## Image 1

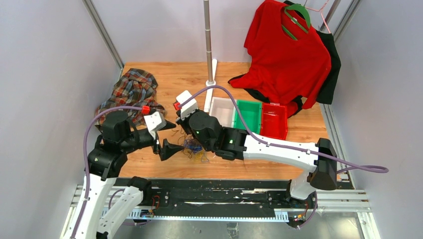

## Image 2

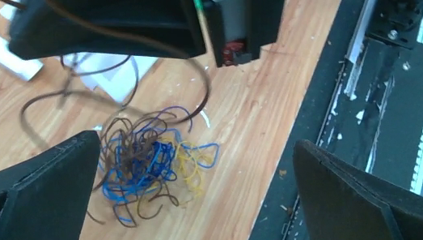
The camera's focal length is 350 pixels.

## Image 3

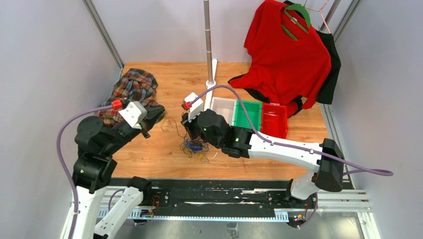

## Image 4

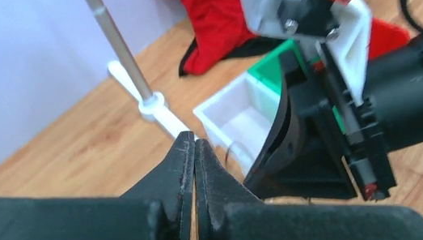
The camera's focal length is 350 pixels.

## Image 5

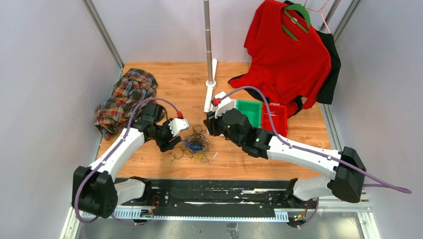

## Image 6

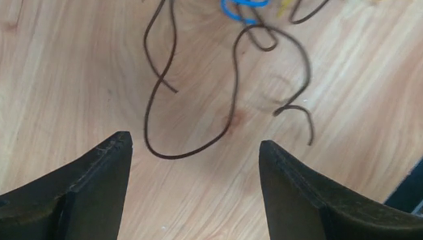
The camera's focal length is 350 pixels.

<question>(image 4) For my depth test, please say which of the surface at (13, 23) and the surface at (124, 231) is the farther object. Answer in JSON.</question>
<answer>{"estimate": "surface at (13, 23)"}</answer>
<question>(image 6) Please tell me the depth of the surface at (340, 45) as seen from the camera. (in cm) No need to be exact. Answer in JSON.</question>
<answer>{"estimate_cm": 19}</answer>
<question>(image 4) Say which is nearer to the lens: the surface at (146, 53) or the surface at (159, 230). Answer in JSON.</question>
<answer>{"estimate": "surface at (159, 230)"}</answer>
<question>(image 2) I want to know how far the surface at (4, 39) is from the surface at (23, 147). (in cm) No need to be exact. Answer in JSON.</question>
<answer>{"estimate_cm": 16}</answer>
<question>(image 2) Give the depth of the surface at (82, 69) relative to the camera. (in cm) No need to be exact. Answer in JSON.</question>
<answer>{"estimate_cm": 47}</answer>
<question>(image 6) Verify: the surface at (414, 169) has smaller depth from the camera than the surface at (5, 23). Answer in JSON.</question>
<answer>{"estimate": false}</answer>
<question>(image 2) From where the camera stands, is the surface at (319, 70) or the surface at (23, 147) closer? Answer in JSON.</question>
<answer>{"estimate": "surface at (23, 147)"}</answer>
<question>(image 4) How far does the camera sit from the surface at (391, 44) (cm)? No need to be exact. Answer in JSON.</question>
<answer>{"estimate_cm": 62}</answer>
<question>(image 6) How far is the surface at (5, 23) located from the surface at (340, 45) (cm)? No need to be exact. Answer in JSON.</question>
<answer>{"estimate_cm": 19}</answer>
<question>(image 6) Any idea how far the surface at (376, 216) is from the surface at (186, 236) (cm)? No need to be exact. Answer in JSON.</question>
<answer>{"estimate_cm": 20}</answer>
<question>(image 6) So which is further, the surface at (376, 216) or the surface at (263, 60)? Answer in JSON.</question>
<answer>{"estimate": "surface at (263, 60)"}</answer>
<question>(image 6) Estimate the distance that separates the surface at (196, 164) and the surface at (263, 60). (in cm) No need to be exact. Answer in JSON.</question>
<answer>{"estimate_cm": 8}</answer>
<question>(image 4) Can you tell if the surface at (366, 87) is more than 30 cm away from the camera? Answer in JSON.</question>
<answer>{"estimate": false}</answer>
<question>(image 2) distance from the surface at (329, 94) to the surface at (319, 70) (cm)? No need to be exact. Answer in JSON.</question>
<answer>{"estimate_cm": 4}</answer>
